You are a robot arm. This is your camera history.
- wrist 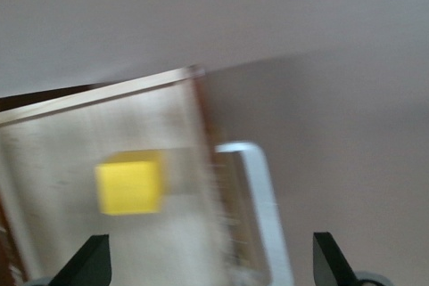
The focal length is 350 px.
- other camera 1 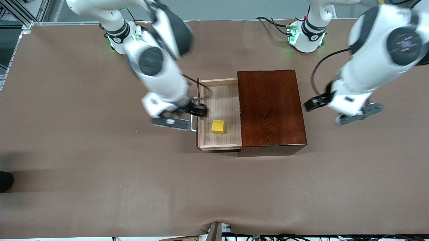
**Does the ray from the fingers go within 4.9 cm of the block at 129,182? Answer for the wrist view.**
no

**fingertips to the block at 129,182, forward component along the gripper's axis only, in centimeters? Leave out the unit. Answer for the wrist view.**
13.0

